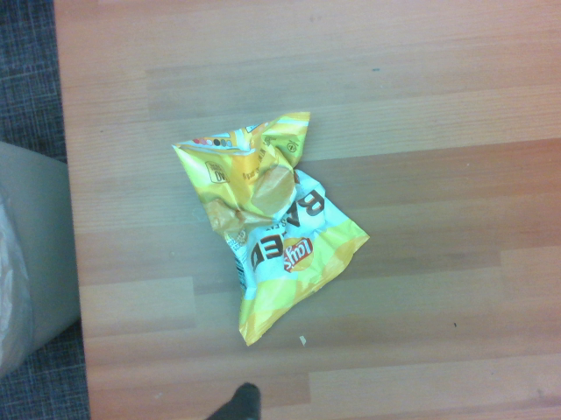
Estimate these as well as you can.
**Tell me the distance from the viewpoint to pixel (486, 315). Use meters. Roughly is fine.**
About 0.42 meters.

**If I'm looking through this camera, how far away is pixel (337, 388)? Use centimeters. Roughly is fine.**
About 42 centimeters.

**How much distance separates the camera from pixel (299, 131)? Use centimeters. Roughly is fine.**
About 38 centimeters.

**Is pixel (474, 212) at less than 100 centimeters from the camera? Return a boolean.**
True

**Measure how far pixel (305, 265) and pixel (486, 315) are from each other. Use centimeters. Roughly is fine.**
About 15 centimeters.

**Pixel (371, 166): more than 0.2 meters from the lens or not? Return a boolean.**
True

